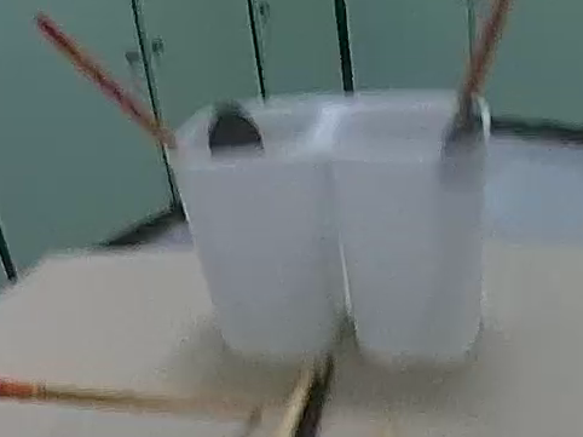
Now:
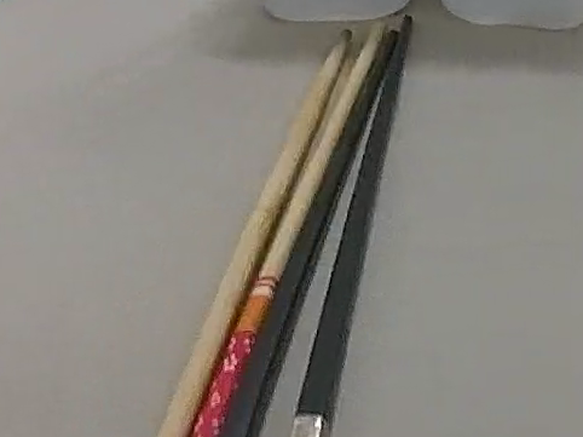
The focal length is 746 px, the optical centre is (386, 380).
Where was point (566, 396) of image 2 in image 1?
out of view
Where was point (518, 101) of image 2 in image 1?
out of view
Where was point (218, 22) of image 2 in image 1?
[190, 348]
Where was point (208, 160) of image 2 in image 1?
out of view
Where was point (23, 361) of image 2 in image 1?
out of view
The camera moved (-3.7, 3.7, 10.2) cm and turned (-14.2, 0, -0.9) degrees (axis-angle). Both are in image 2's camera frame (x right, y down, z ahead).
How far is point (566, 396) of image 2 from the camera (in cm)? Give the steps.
Match in image 1: out of view, so can't triangulate
Depth by eye ≈ 15.5 cm
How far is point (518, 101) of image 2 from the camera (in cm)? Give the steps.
Match in image 1: out of view, so can't triangulate
Depth by eye ≈ 23.3 cm
